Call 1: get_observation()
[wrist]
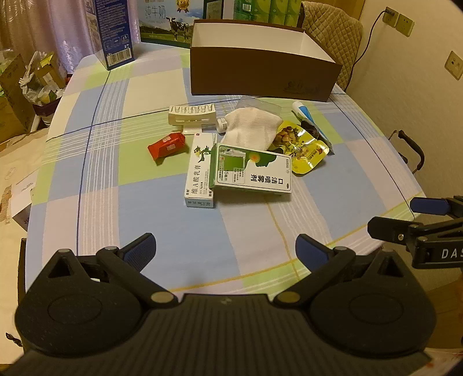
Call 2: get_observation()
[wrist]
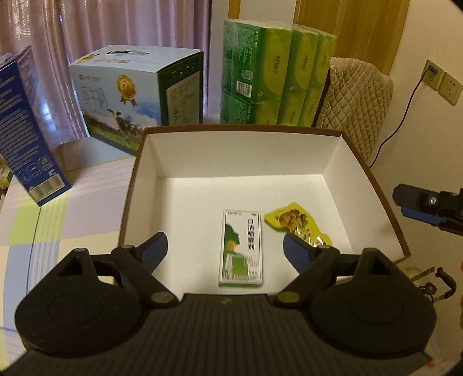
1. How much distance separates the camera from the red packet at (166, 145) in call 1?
Approx. 33.0 centimeters
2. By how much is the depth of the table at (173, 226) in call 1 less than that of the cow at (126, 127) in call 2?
8.1 centimeters
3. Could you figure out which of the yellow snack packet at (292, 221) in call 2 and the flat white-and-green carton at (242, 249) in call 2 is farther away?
The yellow snack packet
